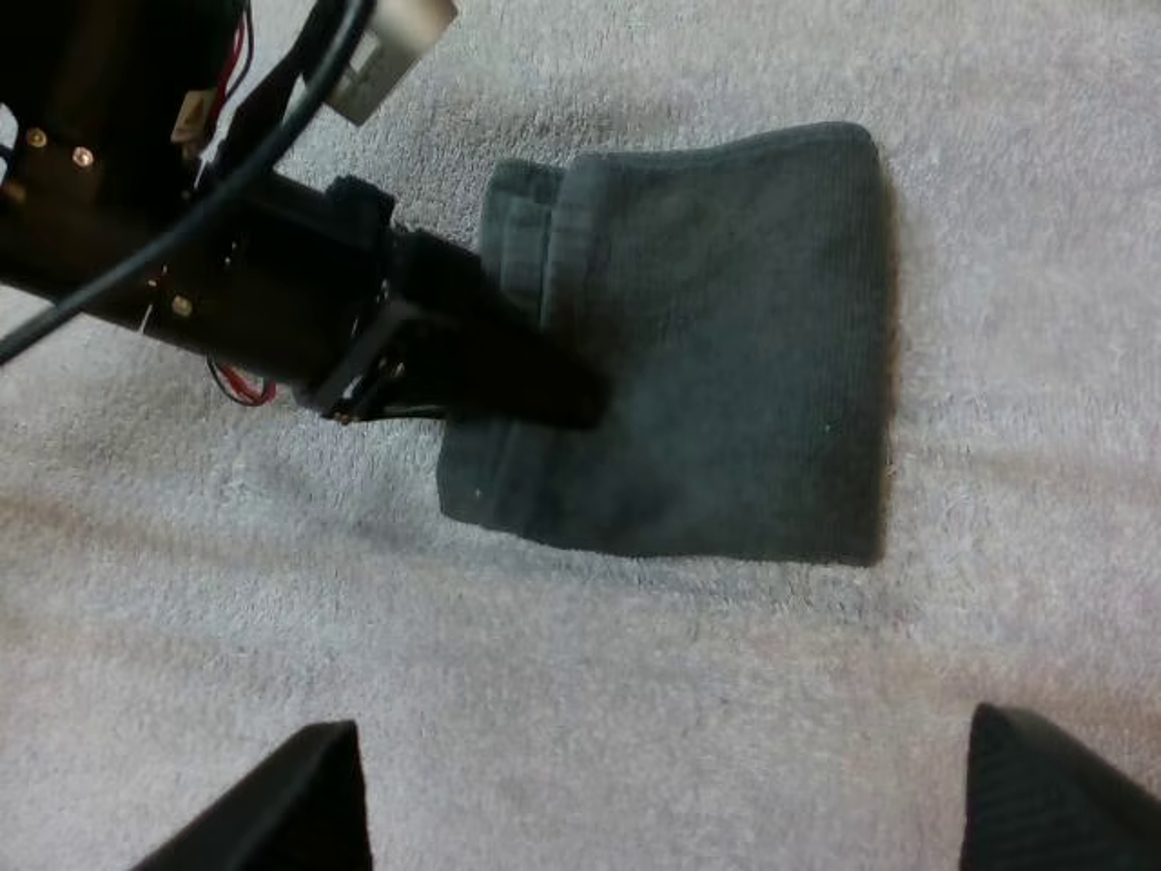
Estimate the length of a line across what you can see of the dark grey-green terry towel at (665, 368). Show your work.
Real size ≈ 14.3 cm
Endpoints: (659, 553), (672, 154)
Apparent size = √((672 - 659)² + (553 - 154)²) = 399 px
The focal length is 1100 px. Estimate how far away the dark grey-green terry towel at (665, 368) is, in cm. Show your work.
Depth = focal length · real size / apparent size = 1100 · 14.3 / 399 = 39.4 cm
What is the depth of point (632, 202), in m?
0.39
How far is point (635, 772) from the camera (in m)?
0.35
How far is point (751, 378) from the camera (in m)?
0.36
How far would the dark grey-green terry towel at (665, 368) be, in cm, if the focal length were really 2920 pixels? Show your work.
Depth = focal length · real size / apparent size = 2920 · 14.3 / 399 = 104.7 cm
